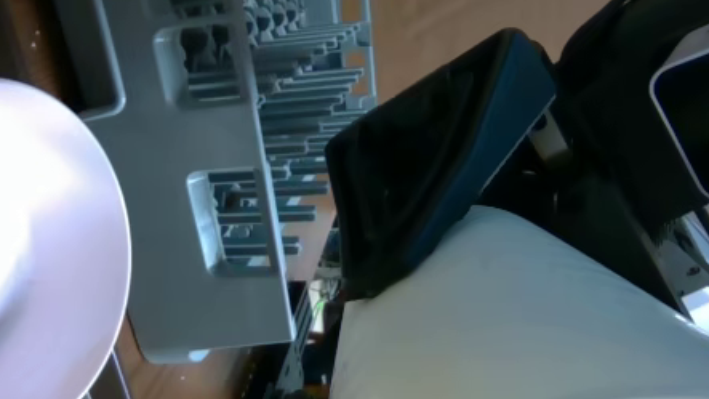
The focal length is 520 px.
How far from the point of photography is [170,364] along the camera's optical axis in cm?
34.4

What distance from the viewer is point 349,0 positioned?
694mm

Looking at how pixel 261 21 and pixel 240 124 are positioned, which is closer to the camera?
pixel 240 124

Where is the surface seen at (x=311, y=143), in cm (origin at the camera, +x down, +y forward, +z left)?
(-4.4, 42.1, 3.6)

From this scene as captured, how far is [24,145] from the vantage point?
193 millimetres

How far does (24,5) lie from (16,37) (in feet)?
0.054

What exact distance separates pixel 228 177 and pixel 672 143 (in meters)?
0.198

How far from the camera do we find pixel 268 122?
1.484ft

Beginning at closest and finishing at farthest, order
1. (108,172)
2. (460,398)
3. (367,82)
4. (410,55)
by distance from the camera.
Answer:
(460,398) < (108,172) < (367,82) < (410,55)

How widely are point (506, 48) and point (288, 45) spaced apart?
43.5 centimetres

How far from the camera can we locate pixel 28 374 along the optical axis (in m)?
0.187

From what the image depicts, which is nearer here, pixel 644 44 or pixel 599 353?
pixel 599 353

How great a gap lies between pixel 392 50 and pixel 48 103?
718mm

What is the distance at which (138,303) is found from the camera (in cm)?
29.3

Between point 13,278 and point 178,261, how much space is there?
86mm

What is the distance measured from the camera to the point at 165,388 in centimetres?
33.8

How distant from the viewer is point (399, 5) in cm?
81.9

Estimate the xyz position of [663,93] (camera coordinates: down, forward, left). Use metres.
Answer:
(-0.028, 0.144, -0.081)

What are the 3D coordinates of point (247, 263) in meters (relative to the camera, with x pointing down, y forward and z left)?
(0.036, 0.287, 0.060)

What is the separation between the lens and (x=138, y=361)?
308mm

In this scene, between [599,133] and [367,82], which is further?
[367,82]

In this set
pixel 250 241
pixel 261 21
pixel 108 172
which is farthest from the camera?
pixel 261 21

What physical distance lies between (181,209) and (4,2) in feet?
0.392
